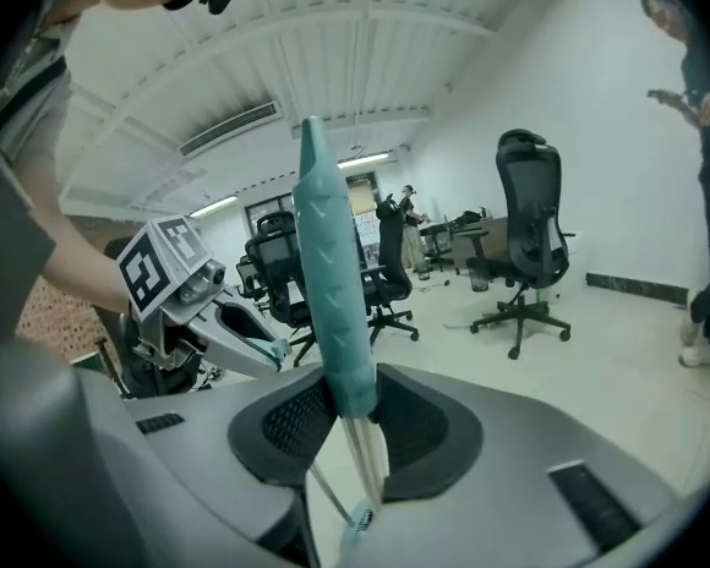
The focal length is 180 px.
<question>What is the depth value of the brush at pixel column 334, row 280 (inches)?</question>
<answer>The camera is 3.2 inches from the brush at pixel column 334, row 280.</answer>
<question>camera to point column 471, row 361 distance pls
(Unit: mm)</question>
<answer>Roughly 928 millimetres from the viewpoint.</answer>
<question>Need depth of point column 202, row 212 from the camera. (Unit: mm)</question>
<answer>It's about 3014 millimetres away.</answer>
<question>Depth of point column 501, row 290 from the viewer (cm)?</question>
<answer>Approximately 163.2 centimetres.</answer>
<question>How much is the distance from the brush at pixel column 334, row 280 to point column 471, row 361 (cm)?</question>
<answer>~118.1 centimetres</answer>
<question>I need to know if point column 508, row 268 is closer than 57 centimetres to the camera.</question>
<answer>Nope</answer>
